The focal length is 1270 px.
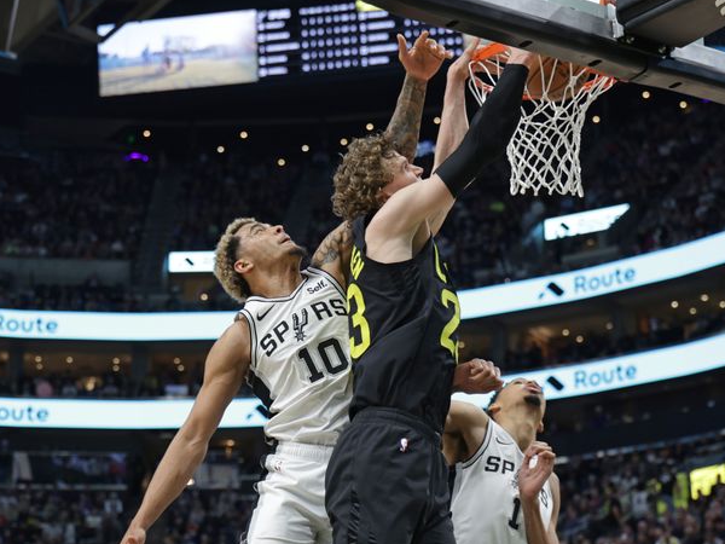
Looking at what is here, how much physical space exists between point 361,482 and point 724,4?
6.71 feet

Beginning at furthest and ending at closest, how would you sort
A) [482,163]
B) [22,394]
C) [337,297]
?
[22,394] > [337,297] > [482,163]

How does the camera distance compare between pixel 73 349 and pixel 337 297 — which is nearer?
pixel 337 297

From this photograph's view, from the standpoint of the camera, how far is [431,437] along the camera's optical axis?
3.97 m

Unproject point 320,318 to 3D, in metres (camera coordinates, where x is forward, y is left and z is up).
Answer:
(4.58, 0.15, -0.17)

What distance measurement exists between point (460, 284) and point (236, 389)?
25031 mm

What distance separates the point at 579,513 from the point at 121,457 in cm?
1187

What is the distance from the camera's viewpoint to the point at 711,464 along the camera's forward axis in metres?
22.8

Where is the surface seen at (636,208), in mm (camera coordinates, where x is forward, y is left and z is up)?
(29369, -6377, 1478)

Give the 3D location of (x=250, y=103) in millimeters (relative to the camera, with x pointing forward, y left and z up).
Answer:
(34849, 3071, 4633)

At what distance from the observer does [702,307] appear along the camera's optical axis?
96.3 ft

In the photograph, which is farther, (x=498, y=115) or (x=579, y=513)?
(x=579, y=513)

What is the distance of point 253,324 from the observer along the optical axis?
15.3 feet

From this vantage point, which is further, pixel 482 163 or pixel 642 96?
pixel 642 96

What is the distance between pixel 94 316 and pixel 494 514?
25722 millimetres

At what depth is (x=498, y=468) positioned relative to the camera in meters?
5.45

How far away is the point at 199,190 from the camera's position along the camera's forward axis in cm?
3500

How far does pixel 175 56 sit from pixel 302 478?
2836 cm

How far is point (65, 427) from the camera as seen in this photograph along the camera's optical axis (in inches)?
1144

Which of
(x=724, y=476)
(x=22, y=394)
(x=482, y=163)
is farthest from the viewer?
(x=22, y=394)

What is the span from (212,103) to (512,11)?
30872mm

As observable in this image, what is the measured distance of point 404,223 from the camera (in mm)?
3996

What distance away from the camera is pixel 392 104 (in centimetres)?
3371
